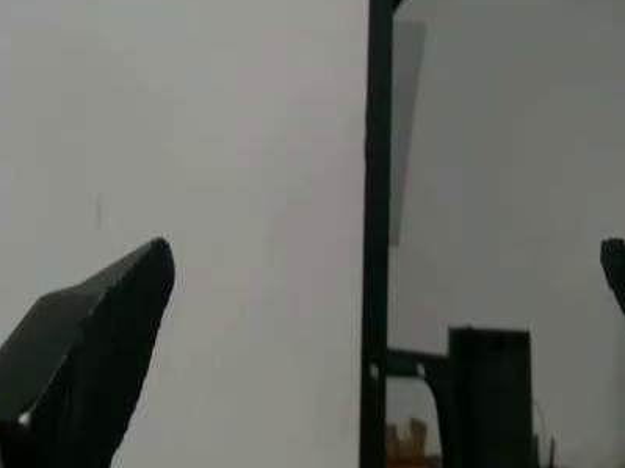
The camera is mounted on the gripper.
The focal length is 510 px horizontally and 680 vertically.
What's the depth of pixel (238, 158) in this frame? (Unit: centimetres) About 47.9cm.
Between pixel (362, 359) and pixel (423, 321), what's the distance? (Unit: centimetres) Roughly 172.5cm.
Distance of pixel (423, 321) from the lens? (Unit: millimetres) It's roughly 2149mm from the lens.
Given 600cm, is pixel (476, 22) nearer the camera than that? Yes
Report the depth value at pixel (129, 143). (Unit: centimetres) It's about 45.7cm away.
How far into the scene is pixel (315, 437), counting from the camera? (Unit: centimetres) It's 47.2cm away.
